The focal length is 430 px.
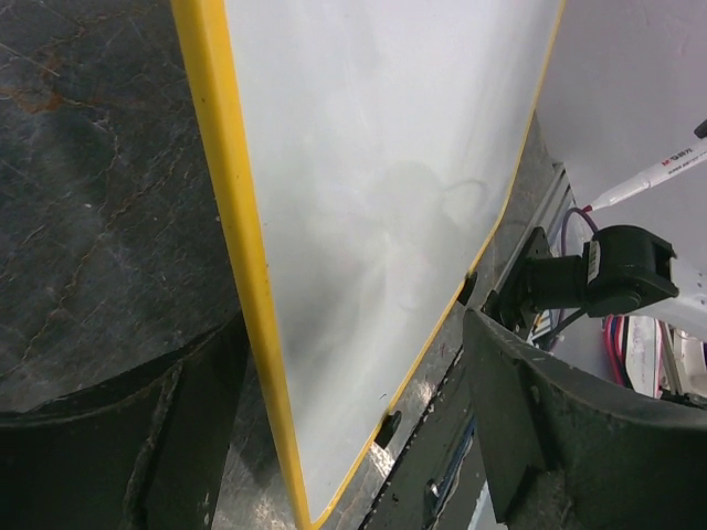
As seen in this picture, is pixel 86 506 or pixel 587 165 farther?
pixel 587 165

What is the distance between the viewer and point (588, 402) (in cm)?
7.2

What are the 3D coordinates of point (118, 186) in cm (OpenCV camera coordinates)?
(-11.2, -3.7, 19.9)

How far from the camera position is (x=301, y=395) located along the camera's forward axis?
144 millimetres

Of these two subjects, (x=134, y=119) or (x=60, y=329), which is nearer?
(x=60, y=329)

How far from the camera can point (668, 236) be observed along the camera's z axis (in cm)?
72.6

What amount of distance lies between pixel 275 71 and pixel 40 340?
0.514 ft

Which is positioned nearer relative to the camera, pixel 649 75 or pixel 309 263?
pixel 309 263

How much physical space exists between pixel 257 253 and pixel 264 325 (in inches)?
0.87

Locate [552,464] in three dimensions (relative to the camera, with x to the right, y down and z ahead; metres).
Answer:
(0.036, 0.037, 0.079)

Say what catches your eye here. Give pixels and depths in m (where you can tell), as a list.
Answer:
- white marker (652,177): 0.222 m
- whiteboard (376,221)

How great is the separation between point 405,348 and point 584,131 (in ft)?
1.941

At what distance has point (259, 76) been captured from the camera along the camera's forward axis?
7.7 cm

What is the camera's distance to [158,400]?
0.260ft

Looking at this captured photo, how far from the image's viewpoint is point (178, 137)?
0.224 metres

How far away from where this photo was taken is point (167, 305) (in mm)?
209

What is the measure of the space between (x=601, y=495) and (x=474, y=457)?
1.210 ft

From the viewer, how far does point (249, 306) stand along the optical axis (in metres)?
0.102
